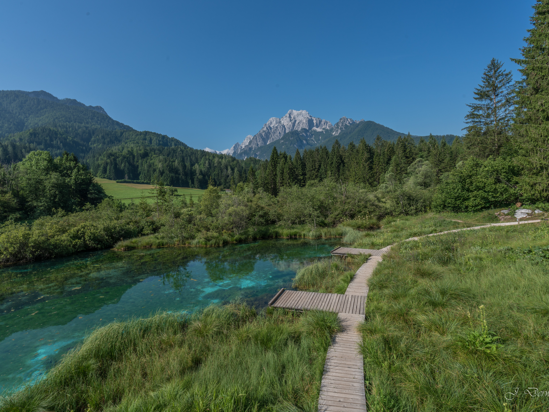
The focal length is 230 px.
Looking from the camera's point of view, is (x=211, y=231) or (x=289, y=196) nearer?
(x=211, y=231)

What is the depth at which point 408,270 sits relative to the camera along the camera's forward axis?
32.1ft

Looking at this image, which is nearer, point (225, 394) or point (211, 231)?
point (225, 394)

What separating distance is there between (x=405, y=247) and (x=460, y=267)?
3843 millimetres

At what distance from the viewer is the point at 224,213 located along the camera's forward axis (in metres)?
25.4

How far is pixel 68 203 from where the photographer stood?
33216mm

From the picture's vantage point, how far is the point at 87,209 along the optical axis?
3130cm

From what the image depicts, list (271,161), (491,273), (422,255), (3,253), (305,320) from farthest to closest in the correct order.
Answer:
(271,161) → (3,253) → (422,255) → (491,273) → (305,320)

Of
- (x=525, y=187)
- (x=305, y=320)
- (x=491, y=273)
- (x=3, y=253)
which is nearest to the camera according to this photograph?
(x=305, y=320)

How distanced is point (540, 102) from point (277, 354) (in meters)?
24.1

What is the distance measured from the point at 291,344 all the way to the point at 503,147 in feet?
118

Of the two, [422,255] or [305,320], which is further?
[422,255]

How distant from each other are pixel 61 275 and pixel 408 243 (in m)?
21.2

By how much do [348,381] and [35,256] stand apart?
2305cm

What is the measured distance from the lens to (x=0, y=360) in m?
6.42

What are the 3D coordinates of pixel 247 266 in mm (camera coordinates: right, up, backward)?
(-1883, -4158, -15755)

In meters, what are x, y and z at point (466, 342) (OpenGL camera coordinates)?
(3.48, -2.49, -4.39)

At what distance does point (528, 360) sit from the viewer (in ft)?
12.6

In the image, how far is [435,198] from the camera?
2810cm

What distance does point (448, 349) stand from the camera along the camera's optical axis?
14.8 ft

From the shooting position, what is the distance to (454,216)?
79.8 feet

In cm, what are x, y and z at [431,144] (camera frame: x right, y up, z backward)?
(4100, 1620, -6260)

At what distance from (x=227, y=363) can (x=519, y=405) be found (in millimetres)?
4684
